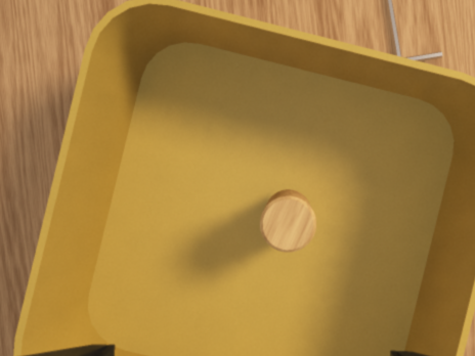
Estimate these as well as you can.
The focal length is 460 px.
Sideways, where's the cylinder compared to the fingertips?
0.8 cm right
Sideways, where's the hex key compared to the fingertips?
6.9 cm right
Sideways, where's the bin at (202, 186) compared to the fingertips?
4.3 cm left
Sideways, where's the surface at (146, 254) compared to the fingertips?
7.5 cm left
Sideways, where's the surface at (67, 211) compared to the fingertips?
9.4 cm left
